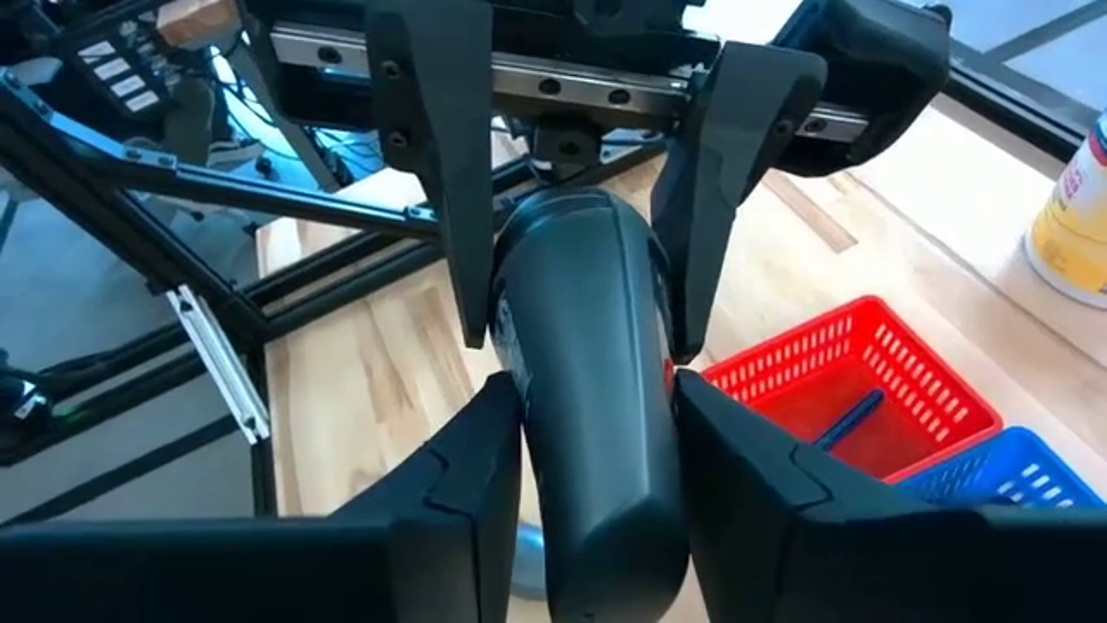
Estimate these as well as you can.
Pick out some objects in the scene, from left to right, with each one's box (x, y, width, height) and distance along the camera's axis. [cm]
red plastic basket: [704, 296, 297, 187], 41.9 cm
dark blue pen: [813, 389, 71, 63], 38.8 cm
blue plastic basket: [898, 427, 206, 80], 32.3 cm
yellow and white canister: [1026, 112, 81, 196], 38.9 cm

